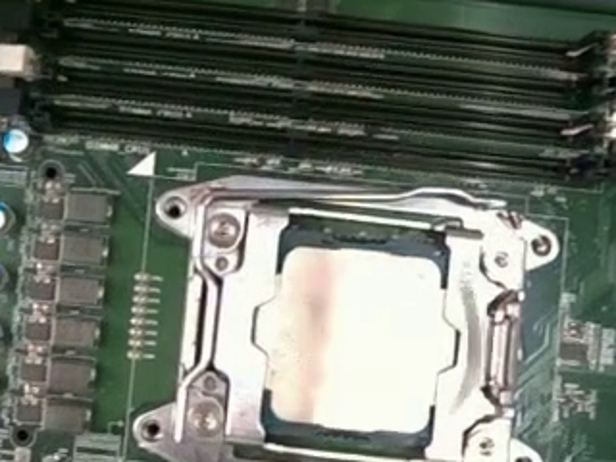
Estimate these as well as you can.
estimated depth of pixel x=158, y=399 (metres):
0.189
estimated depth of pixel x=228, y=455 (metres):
0.189
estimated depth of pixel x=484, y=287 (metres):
0.199
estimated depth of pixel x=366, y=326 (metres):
0.191
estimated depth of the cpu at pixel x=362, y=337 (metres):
0.191
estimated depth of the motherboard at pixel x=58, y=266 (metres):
0.186
